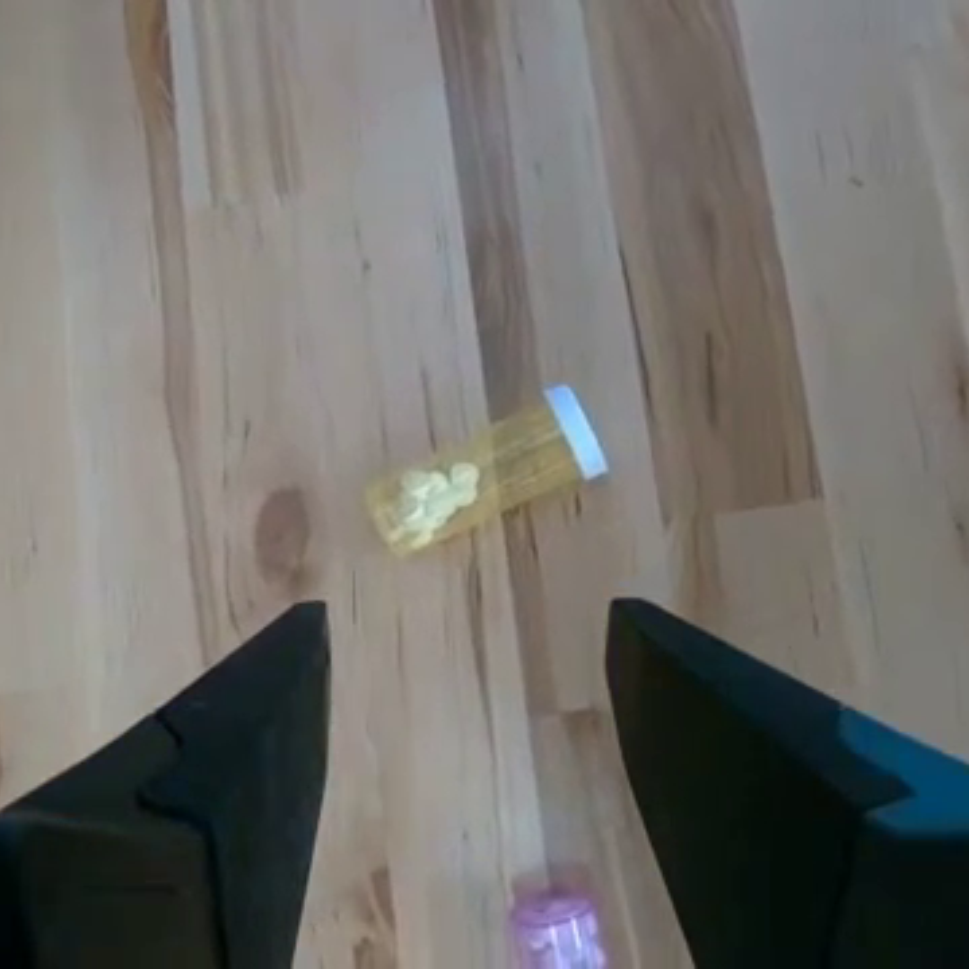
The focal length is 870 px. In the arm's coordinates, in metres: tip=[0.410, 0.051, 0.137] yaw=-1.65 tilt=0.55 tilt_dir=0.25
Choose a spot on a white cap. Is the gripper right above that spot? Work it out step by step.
White cap: pixel (563, 405)
Where the gripper would land: (535, 627)
Gap right in the image ≈ 0.010 m
Gap up in the image ≈ 0.057 m
Image right, in the arm's axes = (cos(yaw), sin(yaw)) = (cos(-1.65), sin(-1.65)) = (-0.079, -0.997)
Image up, in the arm's axes = (-sin(yaw), cos(yaw)) = (0.997, -0.079)
Move = gap right × image right + gap up × image up = 0.010 × (-0.079, -0.997) + 0.057 × (0.997, -0.079) = (0.056, -0.014) m
Target = tip + move = (0.410, 0.051) + (0.056, -0.014) = (0.466, 0.037) m
Length of the move = √(0.056² + (-0.014)²) = 0.058 m
Lined up (within 0.02 m)? 0.058 ≥ 0.02, so no
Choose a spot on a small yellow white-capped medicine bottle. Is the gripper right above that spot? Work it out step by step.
Small yellow white-capped medicine bottle: pixel (534, 453)
Where the gripper would land: (535, 627)
Gap right in the image ≈ 0.001 m
Gap up in the image ≈ 0.049 m
Image right, in the arm's axes = (cos(yaw), sin(yaw)) = (cos(-1.65), sin(-1.65)) = (-0.079, -0.997)
Image up, in the arm's axes = (-sin(yaw), cos(yaw)) = (0.997, -0.079)
Move = gap right × image right + gap up × image up = 0.001 × (-0.079, -0.997) + 0.049 × (0.997, -0.079) = (0.049, -0.005) m
Target = tip + move = (0.410, 0.051) + (0.049, -0.005) = (0.459, 0.046) m
Length of the move = √(0.049² + (-0.005)²) = 0.049 m
Lined up (within 0.02 m)? 0.049 ≥ 0.02, so no
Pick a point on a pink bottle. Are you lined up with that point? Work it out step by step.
Pink bottle: pixel (571, 919)
Where the gripper would land: (535, 627)
Gap right in the image ≈ 0.008 m
Gap up in the image ≈ -0.079 m
Image right, in the arm's axes = (cos(yaw), sin(yaw)) = (cos(-1.65), sin(-1.65)) = (-0.079, -0.997)
Image up, in the arm's axes = (-sin(yaw), cos(yaw)) = (0.997, -0.079)
Move = gap right × image right + gap up × image up = 0.008 × (-0.079, -0.997) + (-0.079) × (0.997, -0.079) = (-0.079, -0.002) m
Target = tip + move = (0.410, 0.051) + (-0.079, -0.002) = (0.331, 0.049) m
Length of the move = √((-0.079)² + (-0.002)²) = 0.079 m
Lined up (within 0.02 m)? 0.079 ≥ 0.02, so no
